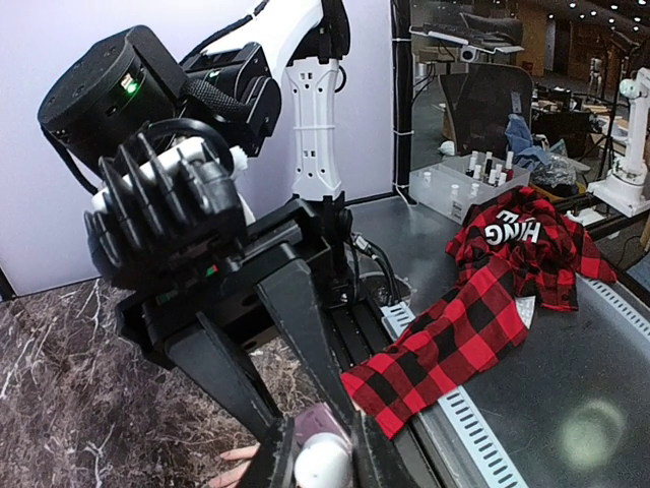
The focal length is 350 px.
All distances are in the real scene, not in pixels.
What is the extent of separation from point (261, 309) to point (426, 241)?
539 mm

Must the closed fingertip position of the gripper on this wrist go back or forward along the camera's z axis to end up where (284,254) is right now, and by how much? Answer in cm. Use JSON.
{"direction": "forward", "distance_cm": 4.5}

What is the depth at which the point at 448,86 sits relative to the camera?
1.241 metres

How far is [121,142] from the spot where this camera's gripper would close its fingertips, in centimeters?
14.4

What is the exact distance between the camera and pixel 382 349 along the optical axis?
444 millimetres

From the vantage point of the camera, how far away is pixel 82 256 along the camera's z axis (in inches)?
26.22

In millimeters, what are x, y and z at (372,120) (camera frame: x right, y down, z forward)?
(118, -266, 704)

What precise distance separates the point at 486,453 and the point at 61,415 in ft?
1.798

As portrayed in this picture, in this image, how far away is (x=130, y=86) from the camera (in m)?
0.129

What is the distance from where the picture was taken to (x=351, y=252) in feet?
1.763

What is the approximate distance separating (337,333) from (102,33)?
649 mm

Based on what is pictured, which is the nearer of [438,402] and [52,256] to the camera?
[438,402]

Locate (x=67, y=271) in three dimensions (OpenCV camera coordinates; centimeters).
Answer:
(-58.5, 6.1, 67.4)

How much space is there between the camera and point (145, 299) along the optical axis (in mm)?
134

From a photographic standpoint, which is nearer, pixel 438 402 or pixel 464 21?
pixel 438 402

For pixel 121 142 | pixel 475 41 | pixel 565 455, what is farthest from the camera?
pixel 475 41

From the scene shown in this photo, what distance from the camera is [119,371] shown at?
433 millimetres

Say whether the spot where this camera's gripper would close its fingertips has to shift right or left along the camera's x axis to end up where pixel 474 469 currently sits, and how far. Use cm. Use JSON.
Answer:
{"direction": "right", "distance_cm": 16.3}

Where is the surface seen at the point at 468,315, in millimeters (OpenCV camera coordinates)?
(204, 94, 432)

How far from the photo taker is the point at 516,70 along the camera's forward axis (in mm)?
1238

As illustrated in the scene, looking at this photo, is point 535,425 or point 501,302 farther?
point 501,302

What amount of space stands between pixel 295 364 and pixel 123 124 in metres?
0.374

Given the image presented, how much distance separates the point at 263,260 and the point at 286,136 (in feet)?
1.912

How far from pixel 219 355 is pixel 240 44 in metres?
0.236

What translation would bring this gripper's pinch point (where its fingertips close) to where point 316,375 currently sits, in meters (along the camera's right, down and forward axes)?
(-0.003, -0.006, 0.032)

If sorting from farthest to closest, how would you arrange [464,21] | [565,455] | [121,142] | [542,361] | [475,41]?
[464,21] > [475,41] > [542,361] > [565,455] > [121,142]

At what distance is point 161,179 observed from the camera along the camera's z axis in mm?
64
